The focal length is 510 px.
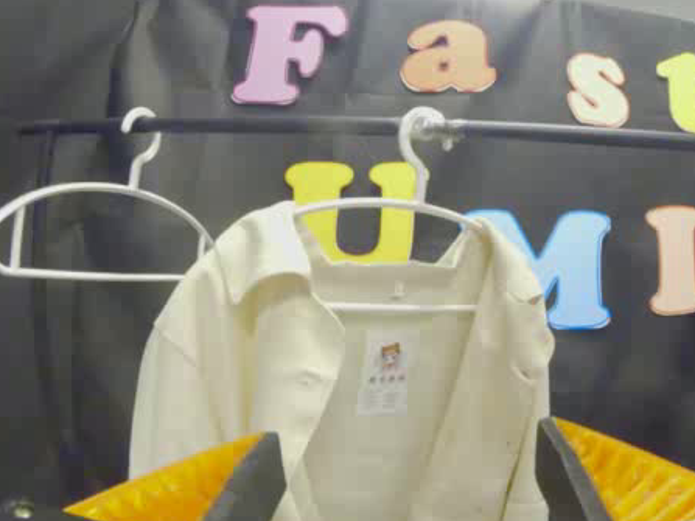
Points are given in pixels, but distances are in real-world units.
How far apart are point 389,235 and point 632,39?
83.2 centimetres

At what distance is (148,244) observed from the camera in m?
1.102

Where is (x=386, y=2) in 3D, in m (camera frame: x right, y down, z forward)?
(0.093, -0.818, 1.217)

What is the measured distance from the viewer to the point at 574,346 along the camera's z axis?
1.019 m

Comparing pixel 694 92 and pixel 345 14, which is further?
pixel 345 14

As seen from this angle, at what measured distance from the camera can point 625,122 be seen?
3.310 feet

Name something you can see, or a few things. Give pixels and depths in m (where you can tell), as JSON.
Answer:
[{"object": "thin black metal clothes rail", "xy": [625, 136]}, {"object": "white plastic hanger", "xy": [401, 206]}, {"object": "cream-coloured collared cotton shirt", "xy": [361, 430], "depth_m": 0.453}]

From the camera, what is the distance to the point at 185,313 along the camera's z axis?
33.0cm

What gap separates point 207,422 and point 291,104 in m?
1.058

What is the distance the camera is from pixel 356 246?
3.606 ft

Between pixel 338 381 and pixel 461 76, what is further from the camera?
pixel 461 76

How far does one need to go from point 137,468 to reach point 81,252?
0.960 m

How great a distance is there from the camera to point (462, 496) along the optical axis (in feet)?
1.555

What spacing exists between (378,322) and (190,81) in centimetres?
110.2

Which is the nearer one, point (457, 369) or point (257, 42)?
point (457, 369)

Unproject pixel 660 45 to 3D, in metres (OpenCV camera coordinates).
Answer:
(0.727, -0.551, 0.888)

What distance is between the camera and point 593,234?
1013 millimetres

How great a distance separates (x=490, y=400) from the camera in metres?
0.442
